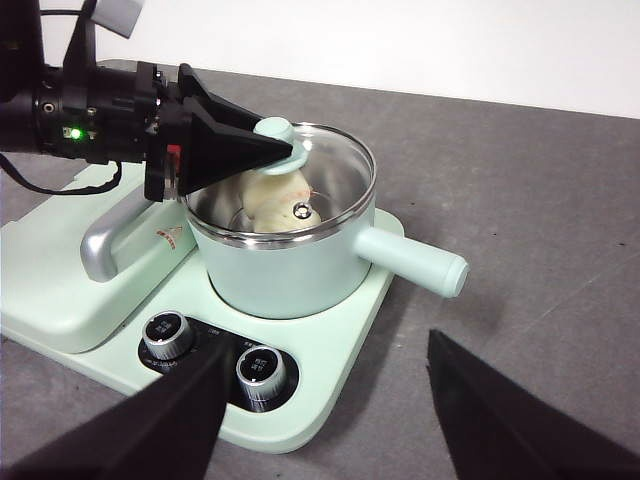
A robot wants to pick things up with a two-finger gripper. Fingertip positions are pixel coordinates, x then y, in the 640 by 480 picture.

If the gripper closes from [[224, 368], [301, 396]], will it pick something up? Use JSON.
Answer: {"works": true}

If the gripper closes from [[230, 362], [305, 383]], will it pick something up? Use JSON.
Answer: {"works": true}

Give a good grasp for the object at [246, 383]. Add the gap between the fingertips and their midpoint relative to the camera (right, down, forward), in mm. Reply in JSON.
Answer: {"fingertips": [[223, 392], [300, 366]], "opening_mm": 56, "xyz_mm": [-47, 101, 323]}

